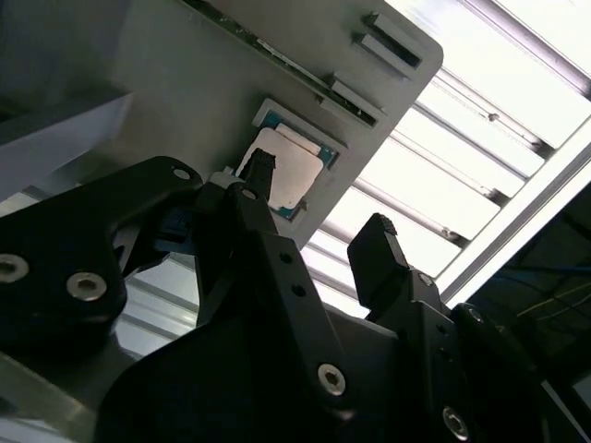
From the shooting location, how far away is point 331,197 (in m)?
0.24

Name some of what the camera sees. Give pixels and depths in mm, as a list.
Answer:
- holder (185, 74): 208 mm
- cpu (295, 174): 220 mm

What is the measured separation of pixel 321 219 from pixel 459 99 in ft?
0.37

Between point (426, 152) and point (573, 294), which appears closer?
point (426, 152)

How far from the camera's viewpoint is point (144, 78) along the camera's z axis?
0.687 ft

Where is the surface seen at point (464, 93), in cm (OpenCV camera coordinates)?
(10.2, -7.5, 21.8)

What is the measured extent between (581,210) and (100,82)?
1.36 metres

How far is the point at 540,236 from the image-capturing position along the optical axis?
45.95 inches

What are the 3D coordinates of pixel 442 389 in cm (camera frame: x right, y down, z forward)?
(3.0, 3.5, 7.4)

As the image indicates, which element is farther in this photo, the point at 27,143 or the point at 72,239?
the point at 27,143

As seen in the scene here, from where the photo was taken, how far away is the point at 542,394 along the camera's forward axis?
0.09 metres

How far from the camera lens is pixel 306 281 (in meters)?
0.08

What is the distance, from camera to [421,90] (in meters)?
0.21

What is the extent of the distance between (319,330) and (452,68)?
0.648 ft

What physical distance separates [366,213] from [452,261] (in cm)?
7.9

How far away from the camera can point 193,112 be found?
218 mm

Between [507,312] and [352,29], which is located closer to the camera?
[352,29]

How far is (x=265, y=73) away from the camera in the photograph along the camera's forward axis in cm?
20.7
